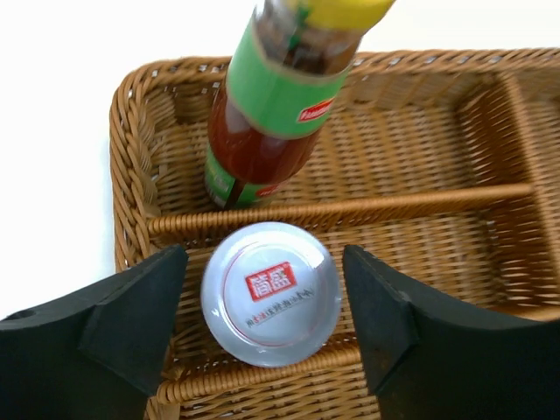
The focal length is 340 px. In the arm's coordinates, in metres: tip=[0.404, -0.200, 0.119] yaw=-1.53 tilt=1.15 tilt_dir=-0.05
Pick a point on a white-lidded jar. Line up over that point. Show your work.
White-lidded jar: pixel (272, 293)
Going straight down, the gripper lands at: (262, 252)
Gap right in the image ~ 0.004 m
Gap up in the image ~ -0.018 m
Image right, in the arm's axes = (cos(yaw), sin(yaw)) = (cos(-1.53), sin(-1.53)) = (0.041, -0.999)
Image up, in the arm's axes = (-sin(yaw), cos(yaw)) = (0.999, 0.041)
Move = gap right * image right + gap up * image up = 0.004 * (0.041, -0.999) + (-0.018) * (0.999, 0.041) = (-0.018, -0.005) m
Target = tip + move = (0.404, -0.200) + (-0.018, -0.005) = (0.386, -0.205) m
Distance to move = sqrt((-0.018)**2 + (-0.005)**2) = 0.019 m
Already lined up (within 0.02 m)? 0.019 < 0.02, so yes
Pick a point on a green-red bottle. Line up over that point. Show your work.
Green-red bottle: pixel (280, 105)
Going straight down, the gripper lands at: (262, 252)
Gap right in the image ~ -0.002 m
Gap up in the image ~ 0.041 m
Image right, in the arm's axes = (cos(yaw), sin(yaw)) = (cos(-1.53), sin(-1.53)) = (0.041, -0.999)
Image up, in the arm's axes = (-sin(yaw), cos(yaw)) = (0.999, 0.041)
Move = gap right * image right + gap up * image up = -0.002 * (0.041, -0.999) + 0.041 * (0.999, 0.041) = (0.041, 0.004) m
Target = tip + move = (0.404, -0.200) + (0.041, 0.004) = (0.445, -0.196) m
Distance to move = sqrt(0.041**2 + 0.004**2) = 0.041 m
Already lined up (within 0.02 m)? 0.041 >= 0.02, so no
